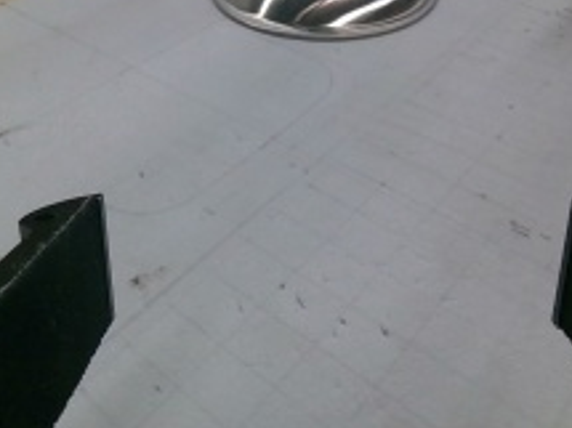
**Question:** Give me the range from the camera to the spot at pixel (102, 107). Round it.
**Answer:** 28 cm.

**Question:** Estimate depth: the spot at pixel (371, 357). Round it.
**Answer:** 19 cm.

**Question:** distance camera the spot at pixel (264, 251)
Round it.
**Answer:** 22 cm.

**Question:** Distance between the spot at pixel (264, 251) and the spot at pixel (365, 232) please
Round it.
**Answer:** 4 cm.

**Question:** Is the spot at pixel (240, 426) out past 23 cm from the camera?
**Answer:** No.

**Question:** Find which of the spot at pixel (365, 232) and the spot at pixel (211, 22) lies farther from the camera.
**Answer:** The spot at pixel (211, 22).

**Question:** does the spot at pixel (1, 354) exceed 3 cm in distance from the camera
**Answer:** Yes.

